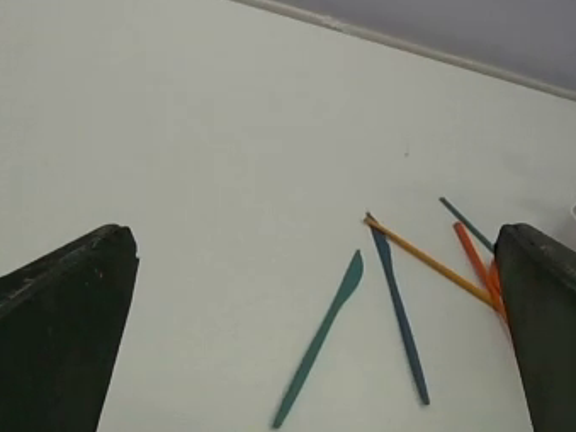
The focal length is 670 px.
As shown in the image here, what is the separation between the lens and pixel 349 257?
586 millimetres

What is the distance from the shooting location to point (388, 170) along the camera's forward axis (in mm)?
682

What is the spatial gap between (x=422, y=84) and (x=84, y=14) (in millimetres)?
406

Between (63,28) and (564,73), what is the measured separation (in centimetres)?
72.7

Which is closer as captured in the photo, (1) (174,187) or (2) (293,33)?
(1) (174,187)

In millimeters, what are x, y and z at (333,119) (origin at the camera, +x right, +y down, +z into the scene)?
(49, -102, 698)

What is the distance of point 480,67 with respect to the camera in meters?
0.917

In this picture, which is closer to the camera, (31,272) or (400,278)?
(31,272)

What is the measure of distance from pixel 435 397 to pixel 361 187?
0.696 feet

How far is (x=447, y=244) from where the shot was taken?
0.651m

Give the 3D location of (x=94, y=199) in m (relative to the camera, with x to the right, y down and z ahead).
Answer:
(-0.145, -0.013, 0.515)

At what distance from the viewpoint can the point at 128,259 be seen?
153mm

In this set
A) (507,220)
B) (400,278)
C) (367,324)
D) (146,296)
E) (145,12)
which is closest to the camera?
(146,296)

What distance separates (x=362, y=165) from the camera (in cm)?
67.1

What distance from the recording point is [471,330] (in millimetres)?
594

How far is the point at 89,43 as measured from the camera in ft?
2.025

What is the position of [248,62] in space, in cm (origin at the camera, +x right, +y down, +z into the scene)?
(-4.1, -16.3, 69.8)

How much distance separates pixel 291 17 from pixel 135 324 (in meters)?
0.464

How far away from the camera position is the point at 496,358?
0.586 meters

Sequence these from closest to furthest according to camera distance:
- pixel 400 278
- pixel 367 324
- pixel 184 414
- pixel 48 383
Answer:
pixel 48 383
pixel 184 414
pixel 367 324
pixel 400 278

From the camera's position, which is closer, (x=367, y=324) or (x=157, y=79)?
(x=367, y=324)

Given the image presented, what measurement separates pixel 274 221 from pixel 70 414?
457mm

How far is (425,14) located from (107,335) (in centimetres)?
79.9
